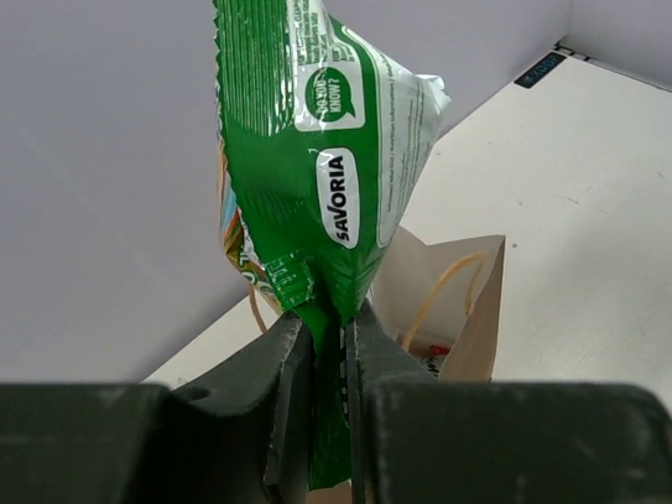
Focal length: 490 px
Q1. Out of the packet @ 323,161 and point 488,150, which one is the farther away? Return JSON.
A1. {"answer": "point 488,150"}

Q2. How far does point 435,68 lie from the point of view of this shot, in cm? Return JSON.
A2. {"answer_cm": 69.5}

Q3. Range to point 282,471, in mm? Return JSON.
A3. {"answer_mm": 82}

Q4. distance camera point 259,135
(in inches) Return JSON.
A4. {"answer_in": 4.3}

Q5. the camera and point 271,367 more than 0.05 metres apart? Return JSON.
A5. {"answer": true}

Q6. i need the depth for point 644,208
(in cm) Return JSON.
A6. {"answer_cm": 62.9}

